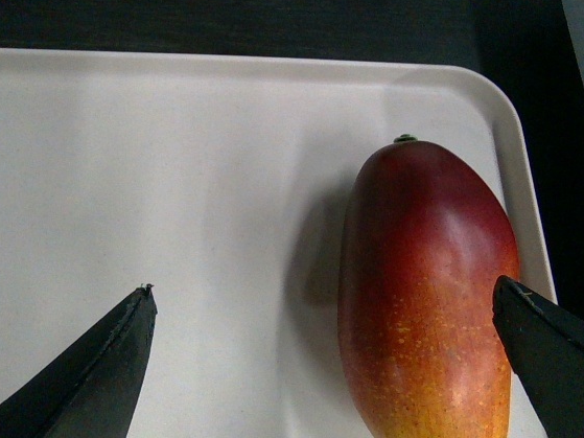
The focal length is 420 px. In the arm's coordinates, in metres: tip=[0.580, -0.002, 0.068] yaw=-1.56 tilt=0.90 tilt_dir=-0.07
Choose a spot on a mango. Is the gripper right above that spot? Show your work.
Mango: at (426, 293)
Spot straight below the gripper: (288, 318)
Gap right in the image ≈ 0.037 m
Gap up in the image ≈ 0.002 m
Image right, in the arm's axes = (cos(yaw), sin(yaw)) = (cos(-1.56), sin(-1.56)) = (0.011, -1.000)
Image up, in the arm's axes = (-sin(yaw), cos(yaw)) = (1.000, 0.011)
Move = gap right · image right + gap up · image up = 0.037 · (0.011, -1.000) + 0.002 · (1.000, 0.011) = (0.002, -0.037) m
New position = tip + move = (0.580, -0.002) + (0.002, -0.037) = (0.582, -0.039) m
Length of the move = √(0.002² + (-0.037)²) = 0.037 m
Lined up (within 0.02 m)? 0.037 ≥ 0.02, so no
